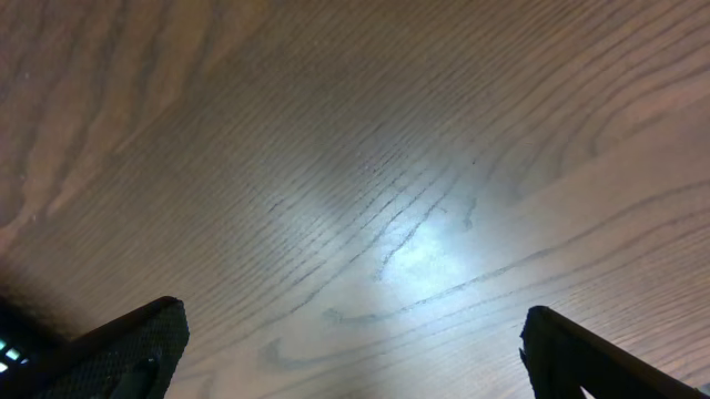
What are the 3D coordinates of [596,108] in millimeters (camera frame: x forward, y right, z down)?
(207, 142, -52)

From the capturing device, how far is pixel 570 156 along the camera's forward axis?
0.725 feet

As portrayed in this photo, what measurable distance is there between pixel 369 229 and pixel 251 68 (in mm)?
125

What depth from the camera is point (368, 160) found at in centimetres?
22.3

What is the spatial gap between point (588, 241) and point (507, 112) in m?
0.12

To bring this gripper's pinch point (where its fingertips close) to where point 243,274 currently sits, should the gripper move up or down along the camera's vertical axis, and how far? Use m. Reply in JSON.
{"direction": "down", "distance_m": 0.021}

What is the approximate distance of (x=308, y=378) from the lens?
31.6 centimetres

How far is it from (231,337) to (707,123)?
14.03 inches

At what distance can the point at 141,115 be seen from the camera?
0.21m

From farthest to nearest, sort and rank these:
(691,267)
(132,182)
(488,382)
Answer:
(488,382) > (691,267) > (132,182)

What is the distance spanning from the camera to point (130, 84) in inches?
8.02

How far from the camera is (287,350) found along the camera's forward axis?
301 millimetres

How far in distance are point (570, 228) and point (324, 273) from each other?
0.571ft

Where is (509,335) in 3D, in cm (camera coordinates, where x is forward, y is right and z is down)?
(29.0, 12.8, 11.1)

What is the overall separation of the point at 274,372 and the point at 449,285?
17.2 cm

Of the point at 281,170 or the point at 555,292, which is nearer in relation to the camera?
the point at 281,170

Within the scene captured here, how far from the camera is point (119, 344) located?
0.239ft

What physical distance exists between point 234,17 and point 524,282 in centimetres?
25.8

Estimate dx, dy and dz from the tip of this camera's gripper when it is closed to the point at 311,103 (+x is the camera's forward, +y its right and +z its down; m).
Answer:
(0.113, -0.023, -0.089)

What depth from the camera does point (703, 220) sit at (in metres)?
0.24

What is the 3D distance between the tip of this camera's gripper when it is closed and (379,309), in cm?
19.2

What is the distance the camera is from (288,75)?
20.1 cm

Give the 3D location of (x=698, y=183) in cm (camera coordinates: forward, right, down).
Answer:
(22.8, 22.2, -0.9)

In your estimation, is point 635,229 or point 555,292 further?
point 555,292

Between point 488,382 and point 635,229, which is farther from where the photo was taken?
point 488,382

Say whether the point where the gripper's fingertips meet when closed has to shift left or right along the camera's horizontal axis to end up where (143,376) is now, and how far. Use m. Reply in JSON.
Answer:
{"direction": "left", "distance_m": 0.046}

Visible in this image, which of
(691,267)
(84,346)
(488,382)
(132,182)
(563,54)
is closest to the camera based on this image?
(84,346)
